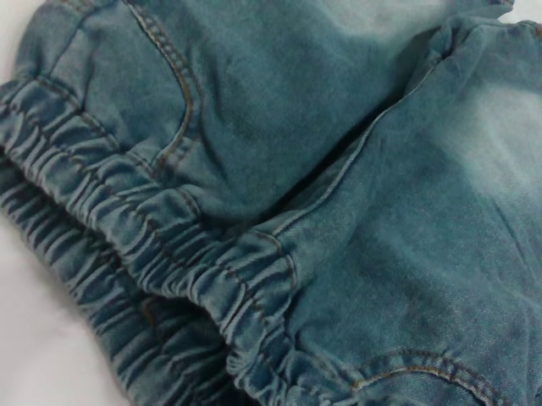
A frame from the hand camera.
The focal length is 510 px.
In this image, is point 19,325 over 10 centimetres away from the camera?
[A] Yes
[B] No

[A] Yes

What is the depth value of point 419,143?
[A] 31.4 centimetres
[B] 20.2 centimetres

[A] 31.4 centimetres

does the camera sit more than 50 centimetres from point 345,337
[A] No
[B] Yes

[A] No

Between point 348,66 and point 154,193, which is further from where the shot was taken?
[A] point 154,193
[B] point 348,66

[B] point 348,66

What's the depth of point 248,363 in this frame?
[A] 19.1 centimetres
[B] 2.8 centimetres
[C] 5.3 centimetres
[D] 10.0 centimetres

[A] 19.1 centimetres

